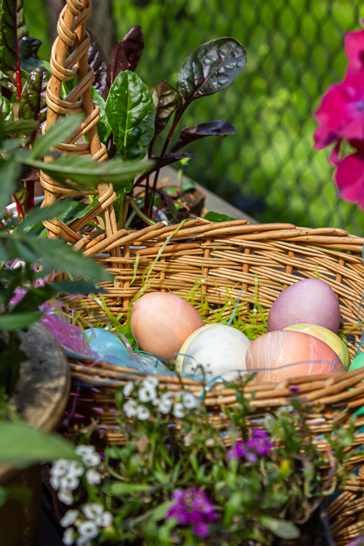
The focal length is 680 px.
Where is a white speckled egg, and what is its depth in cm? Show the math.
Location: (214, 351)
Edges: (177, 356), (248, 348)
Size in the image = sqrt((248 - 177)^2 + (356 - 348)^2) = 71 px
Physical size ≈ 4.4 cm
Distance = focal length * physical size / size in the image = 680 * 4.4 / 71 = 42.1 cm
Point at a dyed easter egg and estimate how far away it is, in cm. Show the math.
Location: (290, 354)
Edges: (246, 355), (338, 357)
Size in the image = sqrt((338 - 246)^2 + (357 - 355)^2) = 92 px
Physical size ≈ 5.3 cm
Distance = focal length * physical size / size in the image = 680 * 5.3 / 92 = 39.2 cm
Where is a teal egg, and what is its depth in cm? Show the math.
Location: (106, 344)
Edges: (84, 331), (130, 359)
Size in the image = sqrt((130 - 84)^2 + (359 - 331)^2) = 54 px
Physical size ≈ 3.5 cm
Distance = focal length * physical size / size in the image = 680 * 3.5 / 54 = 44.1 cm
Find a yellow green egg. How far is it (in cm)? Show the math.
Location: (326, 339)
Edges: (292, 324), (350, 356)
Size in the image = sqrt((350 - 292)^2 + (356 - 324)^2) = 66 px
Physical size ≈ 4.1 cm
Distance = focal length * physical size / size in the image = 680 * 4.1 / 66 = 42.2 cm
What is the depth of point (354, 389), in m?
0.338
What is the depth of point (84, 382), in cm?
34.2
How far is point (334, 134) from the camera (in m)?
0.319
